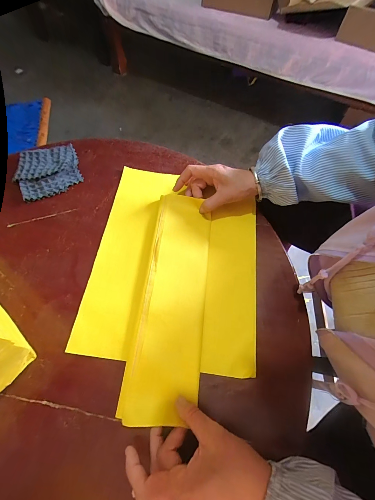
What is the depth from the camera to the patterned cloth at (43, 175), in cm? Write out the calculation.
Edge pixels: (12, 180), (78, 162)
Physical span parallel to the image plane ~ 14.0 cm
Span in the image = sqrt((78 - 12)**2 + (180 - 162)**2) = 68 px
Focal length ~ 230 px
Distance from the camera = focal length * physical span / span in the image = 230 * 14.0 / 68 = 47.4 cm
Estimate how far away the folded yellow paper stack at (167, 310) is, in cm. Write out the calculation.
Edge pixels: (197, 199), (153, 426)
Physical span parallel to the image plane ~ 36.4 cm
Span in the image = sqrt((197 - 153)**2 + (426 - 199)**2) = 231 px
Distance from the camera = focal length * physical span / span in the image = 230 * 36.4 / 231 = 36.2 cm
